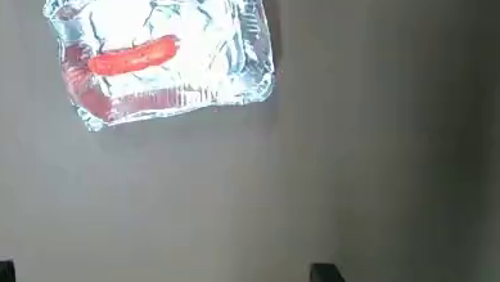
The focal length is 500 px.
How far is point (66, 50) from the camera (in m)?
0.546
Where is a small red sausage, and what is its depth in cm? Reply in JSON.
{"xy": [133, 59], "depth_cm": 56.4}
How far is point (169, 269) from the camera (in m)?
0.647
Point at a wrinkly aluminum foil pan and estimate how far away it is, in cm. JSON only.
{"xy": [244, 41], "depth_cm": 55.4}
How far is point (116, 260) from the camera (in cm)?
64.5
